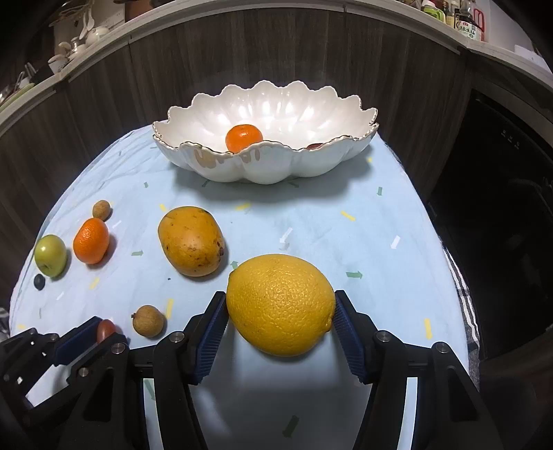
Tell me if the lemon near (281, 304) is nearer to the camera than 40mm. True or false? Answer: False.
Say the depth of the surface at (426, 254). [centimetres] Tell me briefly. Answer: The camera sees the surface at (426, 254) at a depth of 15.3cm.
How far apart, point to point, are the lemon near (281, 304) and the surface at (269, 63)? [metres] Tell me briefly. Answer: The real-world distance between the lemon near (281, 304) and the surface at (269, 63) is approximately 0.563m.
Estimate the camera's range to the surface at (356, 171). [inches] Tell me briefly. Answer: From where the picture was taken, the surface at (356, 171) is about 9.0in away.
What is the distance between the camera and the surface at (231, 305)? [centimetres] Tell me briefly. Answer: The estimated depth of the surface at (231, 305) from the camera is 10.3cm.
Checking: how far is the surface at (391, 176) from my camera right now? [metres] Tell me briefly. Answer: In camera coordinates, the surface at (391, 176) has a depth of 0.222m.
